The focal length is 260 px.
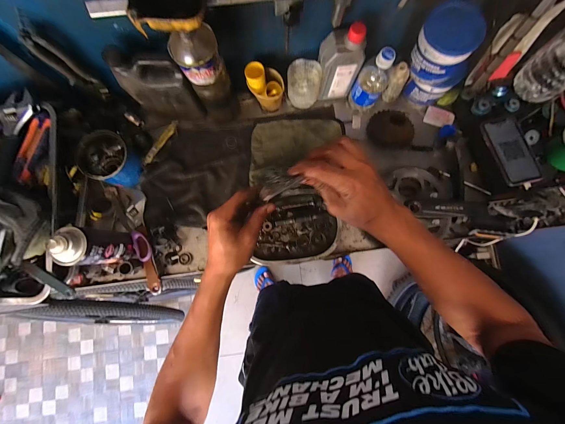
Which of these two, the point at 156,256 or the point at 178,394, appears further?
the point at 156,256

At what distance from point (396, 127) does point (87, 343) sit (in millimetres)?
1754

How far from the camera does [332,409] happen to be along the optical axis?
218 millimetres

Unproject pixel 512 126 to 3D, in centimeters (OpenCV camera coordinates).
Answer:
(50.1, -18.5, 56.3)

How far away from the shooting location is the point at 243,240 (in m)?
0.353

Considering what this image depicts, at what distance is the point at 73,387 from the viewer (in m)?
1.347

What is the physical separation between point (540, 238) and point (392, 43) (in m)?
0.889

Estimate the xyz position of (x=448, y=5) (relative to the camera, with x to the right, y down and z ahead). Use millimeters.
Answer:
(286, -356, 446)

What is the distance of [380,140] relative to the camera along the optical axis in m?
0.611

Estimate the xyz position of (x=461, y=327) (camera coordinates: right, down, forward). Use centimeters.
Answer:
(24.9, 16.1, 36.0)

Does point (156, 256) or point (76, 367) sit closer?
point (156, 256)

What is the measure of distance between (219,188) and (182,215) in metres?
0.103

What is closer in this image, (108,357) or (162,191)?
(162,191)

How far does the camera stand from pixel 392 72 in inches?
21.09

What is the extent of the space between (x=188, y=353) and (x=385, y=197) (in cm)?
33.4

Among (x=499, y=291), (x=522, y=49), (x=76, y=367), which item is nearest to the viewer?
(x=499, y=291)

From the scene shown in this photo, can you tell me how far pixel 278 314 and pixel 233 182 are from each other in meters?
0.305

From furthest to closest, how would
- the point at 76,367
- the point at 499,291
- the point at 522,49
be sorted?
the point at 76,367 > the point at 522,49 > the point at 499,291

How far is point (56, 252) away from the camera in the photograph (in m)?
0.406

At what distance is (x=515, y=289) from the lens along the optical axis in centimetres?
99.8

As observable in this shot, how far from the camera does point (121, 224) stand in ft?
1.957

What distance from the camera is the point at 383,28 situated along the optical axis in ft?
1.669

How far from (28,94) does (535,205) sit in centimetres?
96.8
